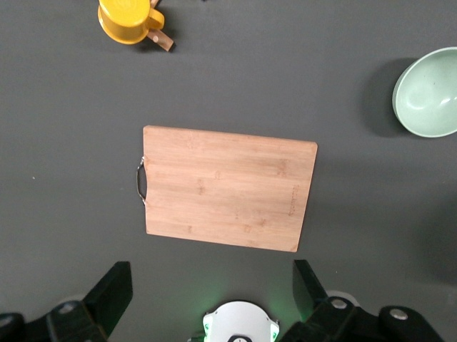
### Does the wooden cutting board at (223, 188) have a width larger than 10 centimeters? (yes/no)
Yes

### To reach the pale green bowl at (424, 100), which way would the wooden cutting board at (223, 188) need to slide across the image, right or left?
Right

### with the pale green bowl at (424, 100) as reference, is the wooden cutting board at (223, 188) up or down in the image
Down

